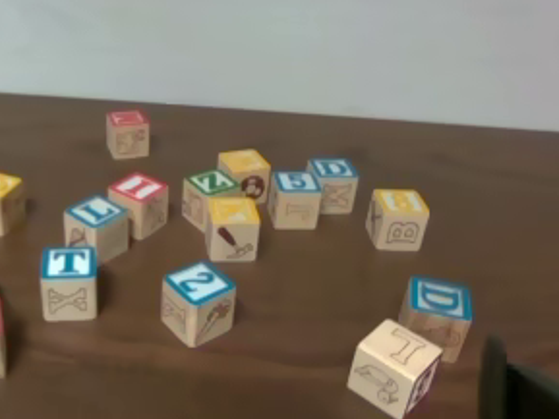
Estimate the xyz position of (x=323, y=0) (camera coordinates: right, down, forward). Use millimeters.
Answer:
(37, -186, 574)

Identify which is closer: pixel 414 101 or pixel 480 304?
pixel 480 304

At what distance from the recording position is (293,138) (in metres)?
0.58

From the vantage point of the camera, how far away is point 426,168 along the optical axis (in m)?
0.55

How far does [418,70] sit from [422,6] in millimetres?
59

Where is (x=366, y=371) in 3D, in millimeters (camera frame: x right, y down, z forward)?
(41, 79, 321)

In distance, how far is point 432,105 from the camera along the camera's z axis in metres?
0.63

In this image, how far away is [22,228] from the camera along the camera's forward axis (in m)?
0.41

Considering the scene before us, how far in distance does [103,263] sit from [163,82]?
0.27 metres

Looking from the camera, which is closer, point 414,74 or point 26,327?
point 26,327

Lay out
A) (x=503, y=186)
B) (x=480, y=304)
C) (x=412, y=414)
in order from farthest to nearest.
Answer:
(x=503, y=186) > (x=480, y=304) > (x=412, y=414)

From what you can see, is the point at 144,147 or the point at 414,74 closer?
the point at 144,147

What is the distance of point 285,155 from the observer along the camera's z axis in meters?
0.55

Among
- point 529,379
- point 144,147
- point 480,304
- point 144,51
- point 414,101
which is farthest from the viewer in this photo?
point 414,101

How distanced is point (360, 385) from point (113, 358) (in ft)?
0.41

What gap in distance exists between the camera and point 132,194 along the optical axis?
0.40m

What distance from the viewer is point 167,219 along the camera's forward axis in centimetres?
43.9

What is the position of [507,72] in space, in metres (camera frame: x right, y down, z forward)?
(0.204, -0.126, 0.620)

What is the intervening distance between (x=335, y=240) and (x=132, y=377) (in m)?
0.18

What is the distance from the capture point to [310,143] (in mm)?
570

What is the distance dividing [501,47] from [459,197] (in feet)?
0.57

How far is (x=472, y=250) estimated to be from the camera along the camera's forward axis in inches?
18.05

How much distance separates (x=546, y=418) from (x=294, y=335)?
0.27m
